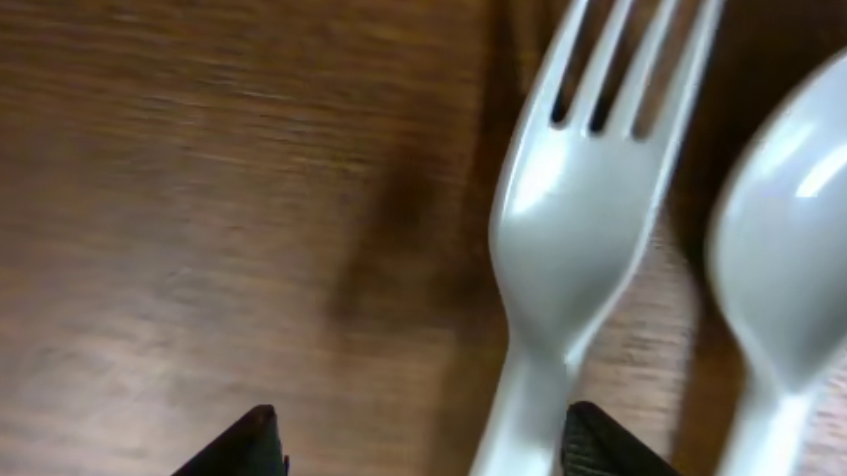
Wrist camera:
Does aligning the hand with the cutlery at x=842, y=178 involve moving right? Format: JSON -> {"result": true}
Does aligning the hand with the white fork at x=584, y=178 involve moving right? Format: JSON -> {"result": true}
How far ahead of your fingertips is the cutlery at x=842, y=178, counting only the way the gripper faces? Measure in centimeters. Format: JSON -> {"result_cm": 1.1}
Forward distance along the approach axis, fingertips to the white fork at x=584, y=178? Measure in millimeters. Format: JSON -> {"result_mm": 12}
